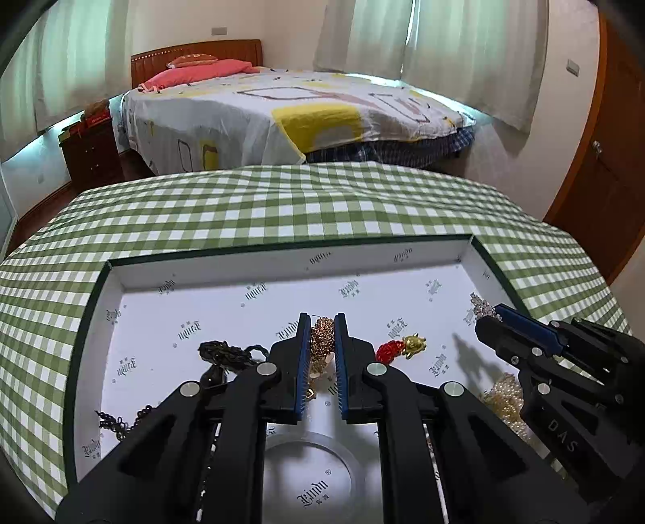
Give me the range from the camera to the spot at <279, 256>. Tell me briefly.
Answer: 18.1 centimetres.
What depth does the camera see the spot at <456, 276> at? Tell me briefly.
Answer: 21.7 centimetres.
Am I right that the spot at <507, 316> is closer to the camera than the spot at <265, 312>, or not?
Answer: yes
